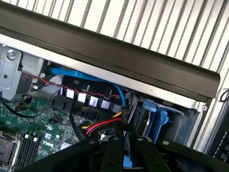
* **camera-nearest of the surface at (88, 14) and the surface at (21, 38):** The surface at (21, 38).
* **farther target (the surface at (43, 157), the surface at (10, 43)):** The surface at (43, 157).
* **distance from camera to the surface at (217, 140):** 31.8 cm.
